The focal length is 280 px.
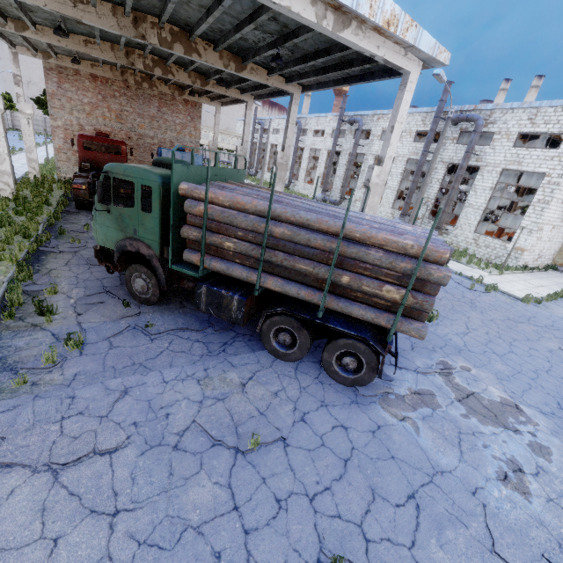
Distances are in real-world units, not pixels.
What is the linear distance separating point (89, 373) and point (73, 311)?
253cm

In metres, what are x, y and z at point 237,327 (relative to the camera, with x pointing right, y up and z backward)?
(-1.25, -1.30, -7.93)

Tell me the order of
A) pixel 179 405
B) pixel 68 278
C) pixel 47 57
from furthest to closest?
pixel 47 57, pixel 68 278, pixel 179 405

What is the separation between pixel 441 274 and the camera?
191 inches

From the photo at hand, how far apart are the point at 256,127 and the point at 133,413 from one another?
206 feet

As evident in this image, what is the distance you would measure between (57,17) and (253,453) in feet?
55.1

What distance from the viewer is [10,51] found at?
17453 millimetres

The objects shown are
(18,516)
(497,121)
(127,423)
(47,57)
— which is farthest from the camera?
(497,121)

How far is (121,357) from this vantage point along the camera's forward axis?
6109mm

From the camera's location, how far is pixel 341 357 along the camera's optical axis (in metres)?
6.54

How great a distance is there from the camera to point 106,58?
14602 millimetres

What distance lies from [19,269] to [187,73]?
1469 cm

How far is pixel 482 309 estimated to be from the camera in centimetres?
1271

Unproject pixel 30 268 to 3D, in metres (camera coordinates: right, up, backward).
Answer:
(-7.22, 0.37, -8.09)

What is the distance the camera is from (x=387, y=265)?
5121 millimetres

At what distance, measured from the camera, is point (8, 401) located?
15.6ft

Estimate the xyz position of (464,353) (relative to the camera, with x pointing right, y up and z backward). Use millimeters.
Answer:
(5755, -2260, -8875)

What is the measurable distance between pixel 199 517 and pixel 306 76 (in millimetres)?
14725

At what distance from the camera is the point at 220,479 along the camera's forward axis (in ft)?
13.8

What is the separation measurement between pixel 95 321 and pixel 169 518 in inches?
201

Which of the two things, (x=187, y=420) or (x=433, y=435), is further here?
(x=433, y=435)

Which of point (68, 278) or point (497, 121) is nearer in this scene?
point (68, 278)
